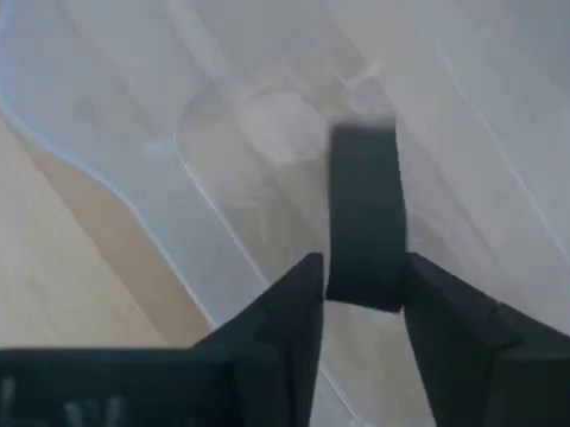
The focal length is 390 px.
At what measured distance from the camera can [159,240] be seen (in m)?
0.171

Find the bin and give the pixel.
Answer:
[118,113]

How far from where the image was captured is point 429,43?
0.535 feet

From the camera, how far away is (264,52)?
0.548ft

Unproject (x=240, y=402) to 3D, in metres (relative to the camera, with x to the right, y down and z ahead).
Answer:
(-0.005, 0.020, 0.041)

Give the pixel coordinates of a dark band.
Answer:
(363, 225)

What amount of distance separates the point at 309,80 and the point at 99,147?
0.095m

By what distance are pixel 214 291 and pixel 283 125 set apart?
78 mm

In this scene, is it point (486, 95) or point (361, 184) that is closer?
point (361, 184)

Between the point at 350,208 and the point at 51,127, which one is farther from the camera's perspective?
the point at 51,127

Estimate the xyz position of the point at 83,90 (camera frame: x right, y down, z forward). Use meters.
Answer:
(-0.085, -0.053, 0.171)

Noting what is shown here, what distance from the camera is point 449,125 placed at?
0.163 meters

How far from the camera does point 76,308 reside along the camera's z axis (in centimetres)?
17.4

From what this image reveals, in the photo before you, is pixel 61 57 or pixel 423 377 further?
pixel 61 57

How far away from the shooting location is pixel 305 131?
167 mm

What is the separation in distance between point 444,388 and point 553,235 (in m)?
0.126

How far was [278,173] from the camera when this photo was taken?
168 mm

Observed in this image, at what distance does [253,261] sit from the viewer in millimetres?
169

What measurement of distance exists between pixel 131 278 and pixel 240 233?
0.051 m
